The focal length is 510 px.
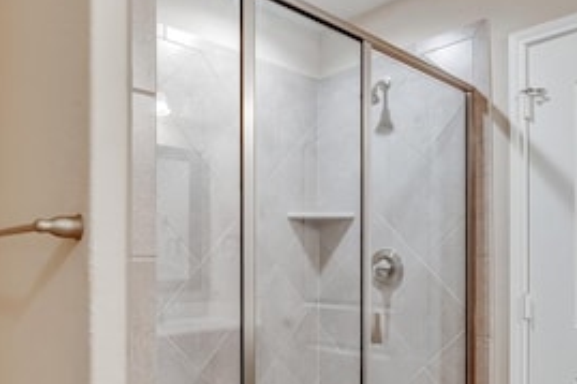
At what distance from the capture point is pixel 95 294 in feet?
2.59

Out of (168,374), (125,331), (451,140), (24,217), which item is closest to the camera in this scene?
(125,331)

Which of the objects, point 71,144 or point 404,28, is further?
point 404,28

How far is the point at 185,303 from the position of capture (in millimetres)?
1579

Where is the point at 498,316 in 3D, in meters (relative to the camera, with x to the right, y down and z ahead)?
(0.76, 0.49, 2.15)

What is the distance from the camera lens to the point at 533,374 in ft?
6.69

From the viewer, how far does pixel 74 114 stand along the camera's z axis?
2.85ft

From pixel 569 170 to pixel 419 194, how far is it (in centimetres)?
48

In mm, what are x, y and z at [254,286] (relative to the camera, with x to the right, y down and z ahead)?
(-100, 246, 1302)

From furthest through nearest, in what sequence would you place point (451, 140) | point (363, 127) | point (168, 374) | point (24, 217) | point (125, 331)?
point (451, 140), point (363, 127), point (168, 374), point (24, 217), point (125, 331)

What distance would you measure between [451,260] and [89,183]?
5.62ft

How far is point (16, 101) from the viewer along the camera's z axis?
113 cm

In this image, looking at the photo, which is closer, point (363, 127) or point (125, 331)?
point (125, 331)

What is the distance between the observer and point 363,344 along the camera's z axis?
1865mm

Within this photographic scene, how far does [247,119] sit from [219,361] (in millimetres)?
693

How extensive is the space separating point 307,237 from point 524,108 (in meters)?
0.92

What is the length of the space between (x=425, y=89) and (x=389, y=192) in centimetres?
43

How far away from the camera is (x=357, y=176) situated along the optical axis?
199cm

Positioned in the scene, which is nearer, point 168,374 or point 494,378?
point 168,374

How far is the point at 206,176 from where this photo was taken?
62.1 inches

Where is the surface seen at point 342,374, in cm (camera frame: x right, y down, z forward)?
(19, 75, 210)

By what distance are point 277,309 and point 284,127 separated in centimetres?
76

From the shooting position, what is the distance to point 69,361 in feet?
2.70
